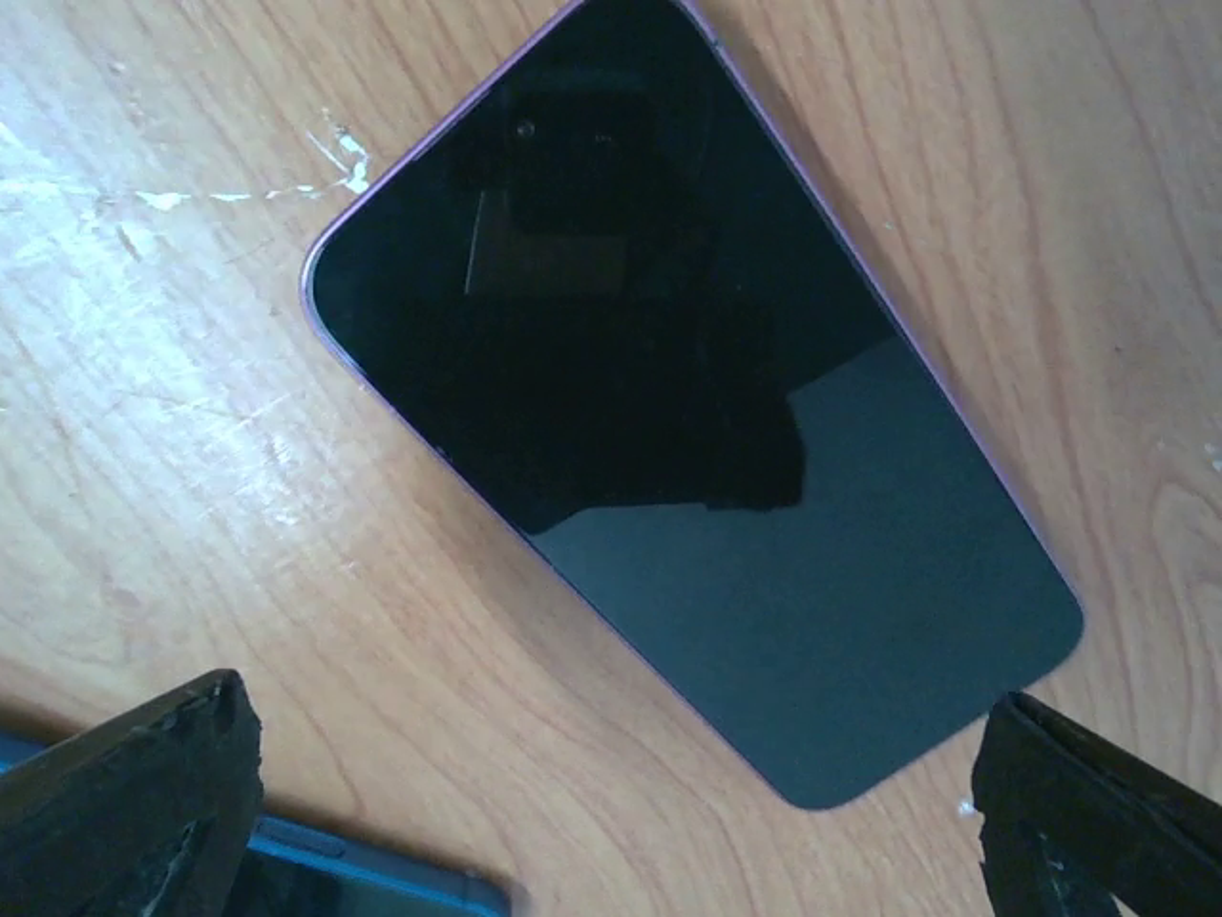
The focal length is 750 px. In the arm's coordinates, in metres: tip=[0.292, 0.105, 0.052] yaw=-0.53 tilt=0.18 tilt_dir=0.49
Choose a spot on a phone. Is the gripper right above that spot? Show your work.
Phone: at (600, 287)
Where the gripper would land: (601, 575)
Offset right in the image ≈ 0.001 m
Offset up in the image ≈ 0.050 m
Image right, in the arm's axes = (cos(yaw), sin(yaw)) = (cos(-0.53), sin(-0.53)) = (0.863, -0.506)
Image up, in the arm's axes = (-sin(yaw), cos(yaw)) = (0.506, 0.863)
Move = offset right × image right + offset up × image up = 0.001 × (0.863, -0.506) + 0.050 × (0.506, 0.863) = (0.026, 0.043) m
Goal = tip + move = (0.292, 0.105) + (0.026, 0.043) = (0.318, 0.148) m
Distance to move = √(0.026² + 0.043²) = 0.050 m
Lined up (within 0.02 m)? 0.050 ≥ 0.02, so no
